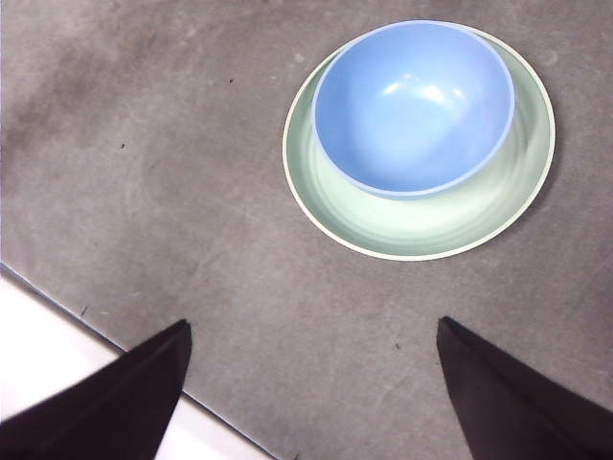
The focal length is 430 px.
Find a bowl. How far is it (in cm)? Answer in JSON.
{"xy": [414, 104], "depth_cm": 36.6}
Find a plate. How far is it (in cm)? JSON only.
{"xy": [403, 225], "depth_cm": 33.3}
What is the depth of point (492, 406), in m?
0.092
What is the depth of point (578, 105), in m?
0.335
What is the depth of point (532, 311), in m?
0.298
